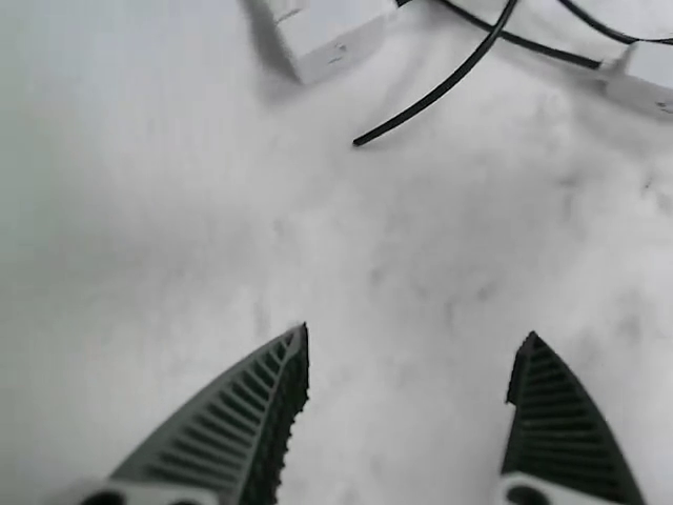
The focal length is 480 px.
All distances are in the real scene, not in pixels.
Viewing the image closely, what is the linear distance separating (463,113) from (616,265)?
99 millimetres

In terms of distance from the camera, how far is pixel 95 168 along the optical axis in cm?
22.7

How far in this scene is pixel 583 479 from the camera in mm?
78

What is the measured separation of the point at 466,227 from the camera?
0.723 ft

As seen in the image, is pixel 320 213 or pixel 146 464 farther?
pixel 320 213

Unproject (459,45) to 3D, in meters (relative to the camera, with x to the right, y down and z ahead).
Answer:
(0.059, -0.089, 0.213)

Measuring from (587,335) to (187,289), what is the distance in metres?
0.188

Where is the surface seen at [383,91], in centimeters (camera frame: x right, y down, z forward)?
(2.6, -7.0, 21.7)

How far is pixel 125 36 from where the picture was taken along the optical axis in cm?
22.3

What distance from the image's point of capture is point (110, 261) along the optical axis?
0.752ft

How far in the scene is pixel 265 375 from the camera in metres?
0.105

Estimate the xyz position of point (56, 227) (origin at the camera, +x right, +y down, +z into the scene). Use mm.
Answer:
(-129, -9, 230)

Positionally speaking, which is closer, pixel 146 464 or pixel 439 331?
pixel 146 464

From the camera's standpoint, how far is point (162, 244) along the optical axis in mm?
227

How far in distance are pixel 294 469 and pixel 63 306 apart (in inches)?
5.37

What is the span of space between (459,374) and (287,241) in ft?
0.335

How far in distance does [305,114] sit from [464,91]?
2.83 inches

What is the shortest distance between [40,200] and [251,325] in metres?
0.118

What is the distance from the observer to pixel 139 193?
22.7 cm

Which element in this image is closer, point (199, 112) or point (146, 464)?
point (146, 464)

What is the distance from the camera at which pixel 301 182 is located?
0.729 ft
